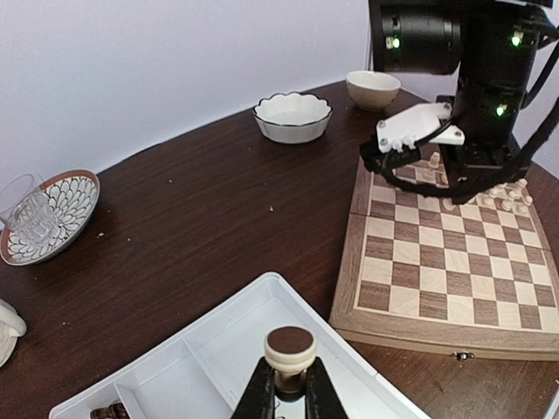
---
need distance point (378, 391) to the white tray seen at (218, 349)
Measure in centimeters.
15.1
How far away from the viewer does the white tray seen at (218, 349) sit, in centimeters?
25.6
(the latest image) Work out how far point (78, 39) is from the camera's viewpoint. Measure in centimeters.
34.1
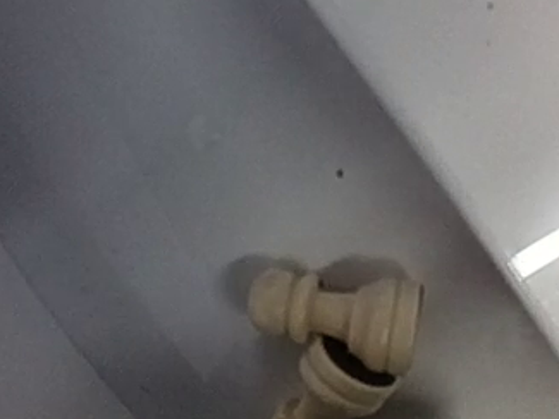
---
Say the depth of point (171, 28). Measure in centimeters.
9.4
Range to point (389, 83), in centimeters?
9.0
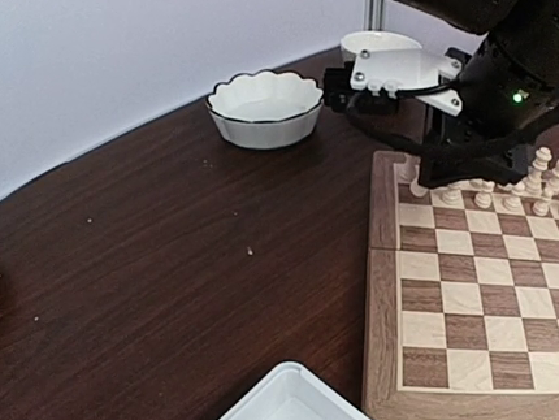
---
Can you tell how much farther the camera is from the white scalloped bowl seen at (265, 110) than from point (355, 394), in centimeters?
28.0
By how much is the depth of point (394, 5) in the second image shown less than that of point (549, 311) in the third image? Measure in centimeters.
19.2
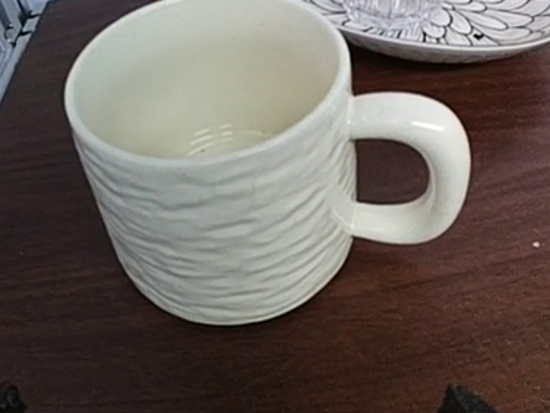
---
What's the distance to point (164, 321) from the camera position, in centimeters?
18.5
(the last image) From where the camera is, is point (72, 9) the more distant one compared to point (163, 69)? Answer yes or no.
yes
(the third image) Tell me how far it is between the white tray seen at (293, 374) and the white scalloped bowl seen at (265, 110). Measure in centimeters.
38.0
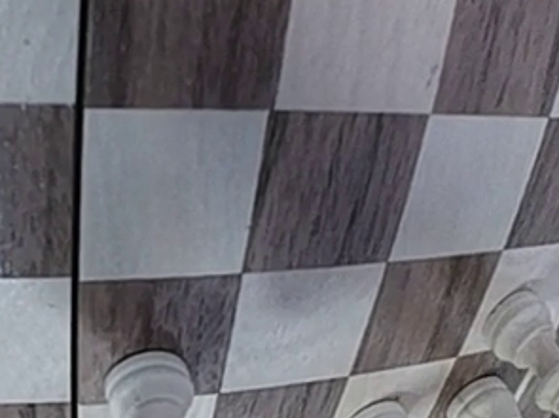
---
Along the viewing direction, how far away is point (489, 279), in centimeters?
13.7
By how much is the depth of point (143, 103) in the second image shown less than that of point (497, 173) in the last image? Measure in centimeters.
2.3
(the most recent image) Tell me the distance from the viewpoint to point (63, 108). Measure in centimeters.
8.6
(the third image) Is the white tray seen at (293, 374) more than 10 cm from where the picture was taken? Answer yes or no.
yes
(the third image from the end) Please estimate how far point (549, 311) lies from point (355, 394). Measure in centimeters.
16.0
